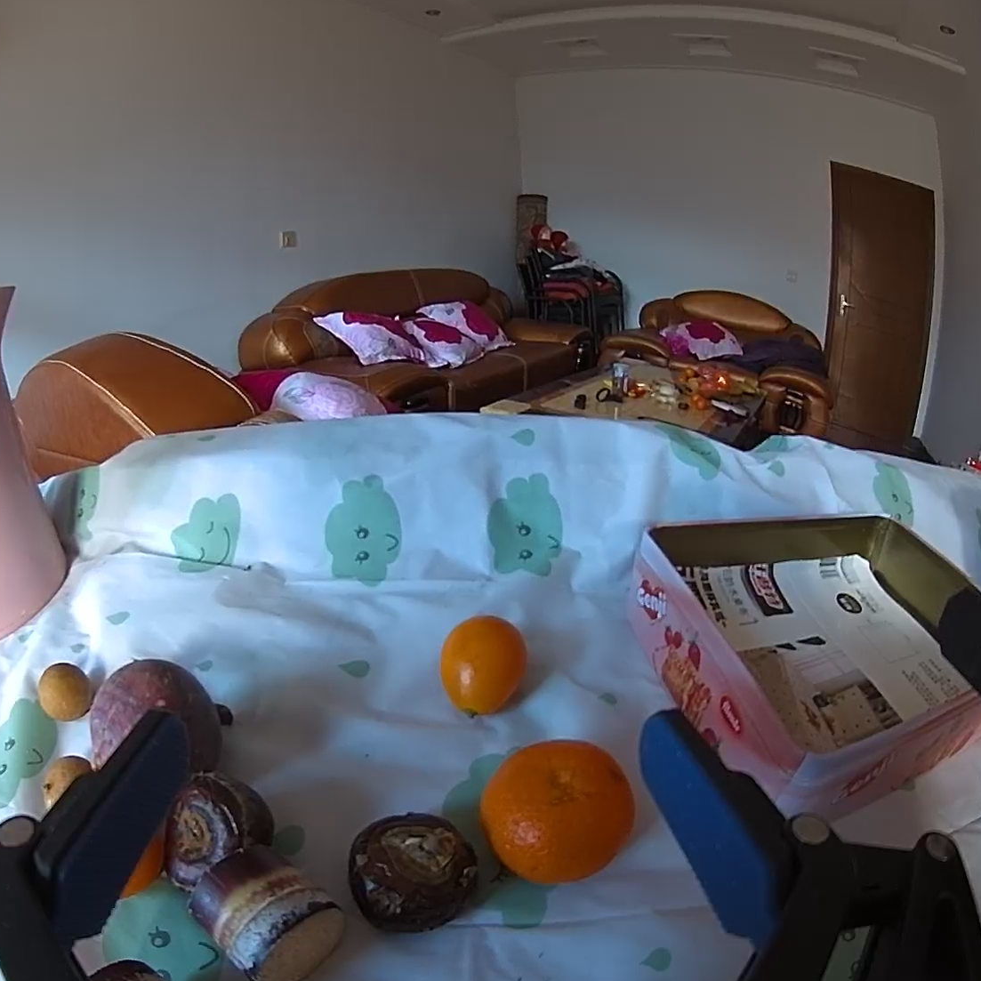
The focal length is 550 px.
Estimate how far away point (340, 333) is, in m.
2.307
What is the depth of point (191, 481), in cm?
32.1
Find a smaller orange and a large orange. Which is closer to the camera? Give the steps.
Smaller orange: pixel (482, 665), depth ~ 20.3 cm
Large orange: pixel (558, 810), depth ~ 13.6 cm
Comparison: 13.6 < 20.3
Answer: large orange
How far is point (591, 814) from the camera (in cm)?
13.4
